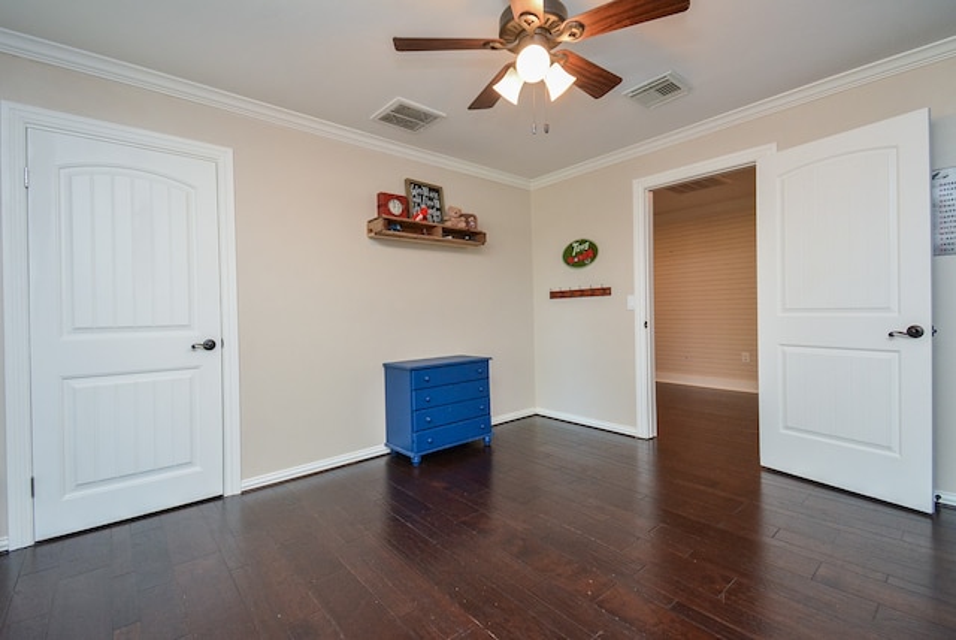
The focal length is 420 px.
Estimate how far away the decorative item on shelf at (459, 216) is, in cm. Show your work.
Opposite edges: (444, 215), (477, 222)
True span ~ 29.5 cm
Span in the image = sqrt((477 - 444)**2 + (222 - 215)**2) = 34 px
Depth = focal length * true span / span in the image = 420 * 29.5 / 34 = 364.4 cm
